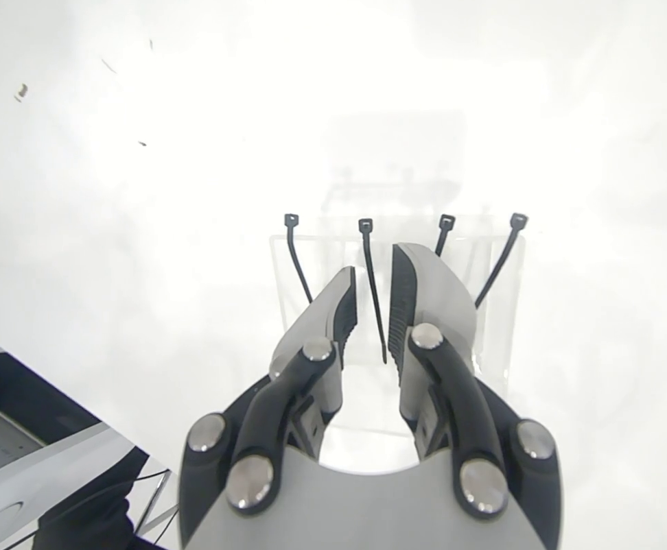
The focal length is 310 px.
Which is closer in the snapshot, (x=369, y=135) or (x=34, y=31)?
(x=369, y=135)

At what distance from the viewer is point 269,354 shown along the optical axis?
0.201 metres

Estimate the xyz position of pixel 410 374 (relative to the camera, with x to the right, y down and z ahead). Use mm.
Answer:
(22, 29, 86)

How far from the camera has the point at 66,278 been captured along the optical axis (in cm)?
23.2

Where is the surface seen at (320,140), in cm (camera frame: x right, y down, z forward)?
(-0.5, -6.5, 14.7)

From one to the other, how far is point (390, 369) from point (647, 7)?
7.50 inches

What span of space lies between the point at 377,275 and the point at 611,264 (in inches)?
4.28

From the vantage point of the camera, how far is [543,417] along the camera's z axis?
0.157 meters

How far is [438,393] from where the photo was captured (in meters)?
0.075

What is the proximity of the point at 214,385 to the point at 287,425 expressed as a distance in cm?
17.3

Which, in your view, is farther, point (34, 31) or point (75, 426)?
point (75, 426)

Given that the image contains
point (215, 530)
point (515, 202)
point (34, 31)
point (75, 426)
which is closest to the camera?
point (215, 530)

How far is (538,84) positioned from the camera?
112 mm

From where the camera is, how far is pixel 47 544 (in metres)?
0.755

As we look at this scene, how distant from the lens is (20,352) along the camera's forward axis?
0.277m

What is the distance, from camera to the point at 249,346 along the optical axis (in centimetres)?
20.3

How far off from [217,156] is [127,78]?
5.9cm
